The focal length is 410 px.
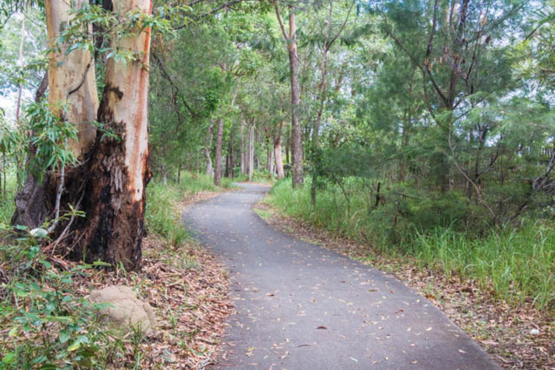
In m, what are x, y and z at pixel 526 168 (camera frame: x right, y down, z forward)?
(4.41, -0.30, 7.35)

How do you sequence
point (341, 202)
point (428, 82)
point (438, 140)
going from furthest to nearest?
point (341, 202) > point (428, 82) > point (438, 140)

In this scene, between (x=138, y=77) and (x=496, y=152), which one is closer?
(x=138, y=77)

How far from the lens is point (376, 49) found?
1845 centimetres

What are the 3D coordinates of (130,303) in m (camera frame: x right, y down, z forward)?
(-1.42, 1.14, 3.99)

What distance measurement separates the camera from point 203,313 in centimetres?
504

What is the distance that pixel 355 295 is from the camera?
6.02 m

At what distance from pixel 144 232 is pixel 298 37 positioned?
11452mm

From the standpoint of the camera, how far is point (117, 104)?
5.20 metres

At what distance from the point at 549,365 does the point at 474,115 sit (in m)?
3.58

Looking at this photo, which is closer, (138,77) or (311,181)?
(138,77)

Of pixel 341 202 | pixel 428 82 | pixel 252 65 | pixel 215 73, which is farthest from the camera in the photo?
pixel 252 65

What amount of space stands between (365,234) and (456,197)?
103 inches

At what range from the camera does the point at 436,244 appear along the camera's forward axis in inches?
301

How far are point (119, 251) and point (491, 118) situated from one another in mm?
5773

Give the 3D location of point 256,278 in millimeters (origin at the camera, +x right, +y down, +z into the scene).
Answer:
(-337, 1535, 6789)

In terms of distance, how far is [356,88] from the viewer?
42.9 feet

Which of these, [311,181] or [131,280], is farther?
[311,181]

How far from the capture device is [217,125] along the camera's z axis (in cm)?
3009

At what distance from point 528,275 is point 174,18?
6.02 meters

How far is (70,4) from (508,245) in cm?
718

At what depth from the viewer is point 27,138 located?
14.4ft

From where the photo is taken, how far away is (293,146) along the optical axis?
1755cm
